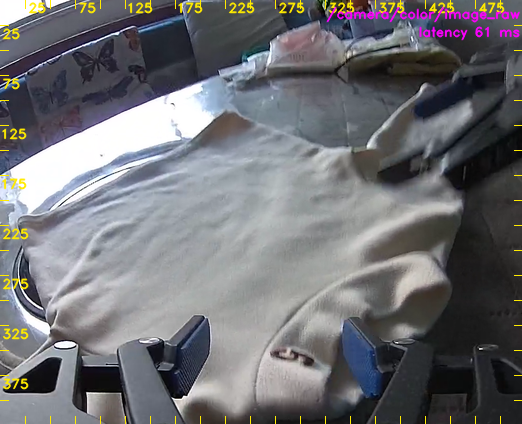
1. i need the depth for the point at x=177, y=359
10 centimetres
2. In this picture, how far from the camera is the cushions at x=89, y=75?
162 centimetres
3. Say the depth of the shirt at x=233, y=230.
29 centimetres
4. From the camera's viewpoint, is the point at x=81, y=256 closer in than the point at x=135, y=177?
yes
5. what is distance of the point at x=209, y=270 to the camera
25 centimetres
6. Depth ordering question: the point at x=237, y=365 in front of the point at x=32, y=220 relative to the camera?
yes
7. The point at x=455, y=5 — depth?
144 centimetres
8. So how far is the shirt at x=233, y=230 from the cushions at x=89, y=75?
169 centimetres
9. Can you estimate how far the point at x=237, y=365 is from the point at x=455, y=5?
188 centimetres
